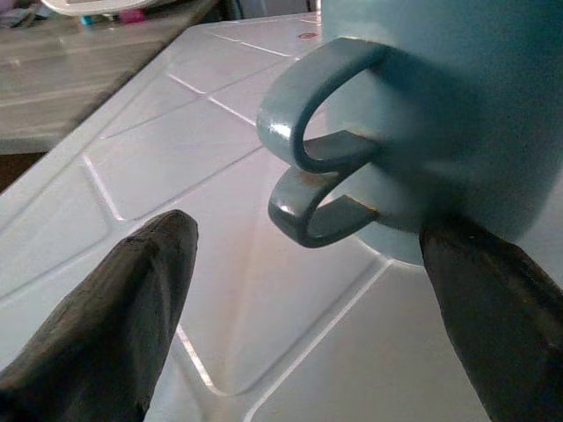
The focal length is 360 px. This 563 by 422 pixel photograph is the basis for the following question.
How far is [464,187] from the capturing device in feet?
0.276

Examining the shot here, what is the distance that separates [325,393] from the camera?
94 mm

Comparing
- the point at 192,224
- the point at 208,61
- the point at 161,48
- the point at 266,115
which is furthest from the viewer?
the point at 161,48

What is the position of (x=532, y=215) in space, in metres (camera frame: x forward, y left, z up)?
(0.095, -0.068, -0.003)

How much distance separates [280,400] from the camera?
94 mm

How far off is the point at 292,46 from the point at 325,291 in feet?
1.009

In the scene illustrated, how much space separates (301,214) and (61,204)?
157mm

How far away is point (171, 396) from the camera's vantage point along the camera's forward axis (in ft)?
0.325

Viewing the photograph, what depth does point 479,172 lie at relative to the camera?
81mm

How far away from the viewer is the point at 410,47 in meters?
0.070

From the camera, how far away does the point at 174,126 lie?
0.800ft

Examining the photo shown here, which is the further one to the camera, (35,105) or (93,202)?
(35,105)

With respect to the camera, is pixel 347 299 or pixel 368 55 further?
pixel 347 299

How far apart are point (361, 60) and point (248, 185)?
0.111m

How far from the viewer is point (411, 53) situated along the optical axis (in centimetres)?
7.0

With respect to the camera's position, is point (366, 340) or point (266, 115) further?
point (366, 340)

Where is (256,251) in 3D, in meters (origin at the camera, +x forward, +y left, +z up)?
(0.138, 0.009, -0.018)

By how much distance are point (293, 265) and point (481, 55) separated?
3.44 inches

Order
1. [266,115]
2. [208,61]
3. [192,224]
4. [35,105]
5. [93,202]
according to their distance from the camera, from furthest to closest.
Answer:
[208,61] → [35,105] → [93,202] → [192,224] → [266,115]

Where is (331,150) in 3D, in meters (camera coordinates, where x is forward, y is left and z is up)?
(0.080, -0.011, 0.012)

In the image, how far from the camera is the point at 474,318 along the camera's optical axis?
0.074 meters

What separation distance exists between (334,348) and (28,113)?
0.319m
